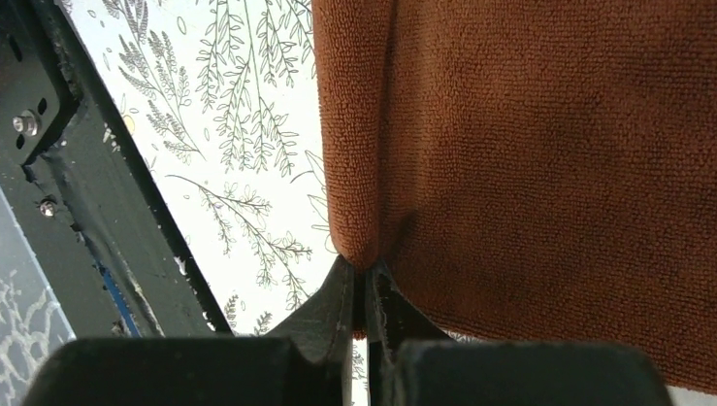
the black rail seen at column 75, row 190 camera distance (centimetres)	24.3
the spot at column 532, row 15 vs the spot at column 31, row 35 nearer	spot at column 532, row 15
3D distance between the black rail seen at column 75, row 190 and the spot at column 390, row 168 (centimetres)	20.3
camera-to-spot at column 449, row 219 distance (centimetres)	13.3
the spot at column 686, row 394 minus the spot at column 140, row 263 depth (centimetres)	-10.9
